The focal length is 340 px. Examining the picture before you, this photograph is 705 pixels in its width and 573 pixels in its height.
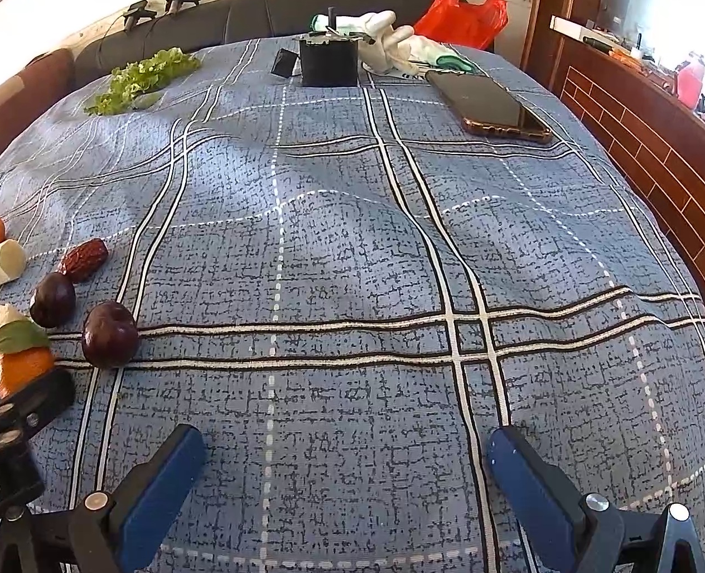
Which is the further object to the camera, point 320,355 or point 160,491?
point 320,355

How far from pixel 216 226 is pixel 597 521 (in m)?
0.196

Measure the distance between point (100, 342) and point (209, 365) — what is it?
47 millimetres

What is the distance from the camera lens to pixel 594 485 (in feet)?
0.272

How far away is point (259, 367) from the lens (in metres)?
0.122

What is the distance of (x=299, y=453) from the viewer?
0.102m

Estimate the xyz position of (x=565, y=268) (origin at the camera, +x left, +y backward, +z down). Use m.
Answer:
(-0.095, -0.132, -0.011)

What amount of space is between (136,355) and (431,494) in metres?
0.127

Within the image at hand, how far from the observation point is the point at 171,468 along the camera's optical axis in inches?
2.88

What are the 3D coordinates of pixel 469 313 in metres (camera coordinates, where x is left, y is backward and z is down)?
(-0.045, -0.127, 0.010)

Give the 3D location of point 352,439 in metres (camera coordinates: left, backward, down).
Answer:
(0.000, -0.104, 0.050)

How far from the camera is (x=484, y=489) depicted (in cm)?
9.0

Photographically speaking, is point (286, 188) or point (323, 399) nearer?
point (323, 399)

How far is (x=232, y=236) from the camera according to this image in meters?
0.166

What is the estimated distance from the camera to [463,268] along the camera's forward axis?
0.447ft

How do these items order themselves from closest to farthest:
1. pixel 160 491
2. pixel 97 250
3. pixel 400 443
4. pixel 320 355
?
pixel 160 491 < pixel 400 443 < pixel 320 355 < pixel 97 250

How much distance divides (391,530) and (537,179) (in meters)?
0.209

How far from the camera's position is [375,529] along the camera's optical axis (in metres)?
0.084

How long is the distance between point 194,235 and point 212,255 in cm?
2.2

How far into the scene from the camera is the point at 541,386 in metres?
0.109

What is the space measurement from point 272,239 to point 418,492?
0.420ft

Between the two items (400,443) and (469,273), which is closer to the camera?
(400,443)

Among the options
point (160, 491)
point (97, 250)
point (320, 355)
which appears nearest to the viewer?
point (160, 491)
